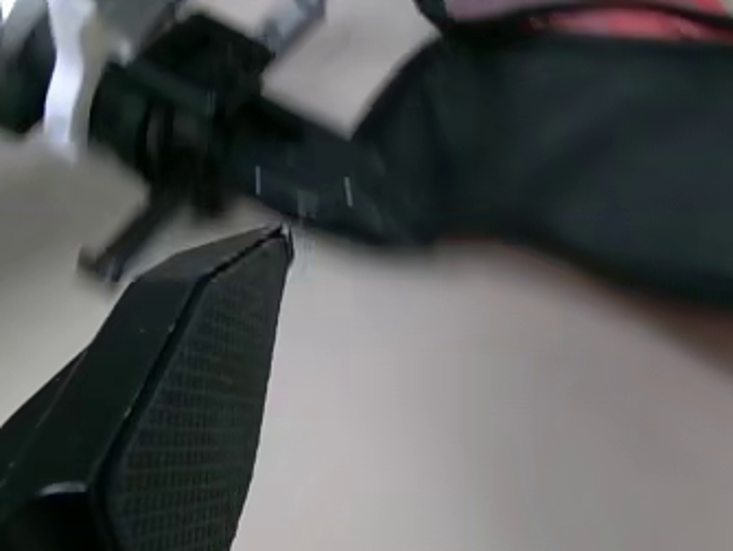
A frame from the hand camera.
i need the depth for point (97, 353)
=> In this image, the depth of point (97, 353) is roughly 7.5cm.
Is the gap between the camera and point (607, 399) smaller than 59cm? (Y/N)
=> Y
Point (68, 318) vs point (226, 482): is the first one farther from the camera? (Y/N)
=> Y
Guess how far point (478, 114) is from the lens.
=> From the viewpoint of this photo, point (478, 114) is 33.0cm away.
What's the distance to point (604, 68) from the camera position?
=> Point (604, 68) has a depth from the camera of 33.0cm.
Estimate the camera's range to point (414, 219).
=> Point (414, 219) is at a depth of 29.6cm.
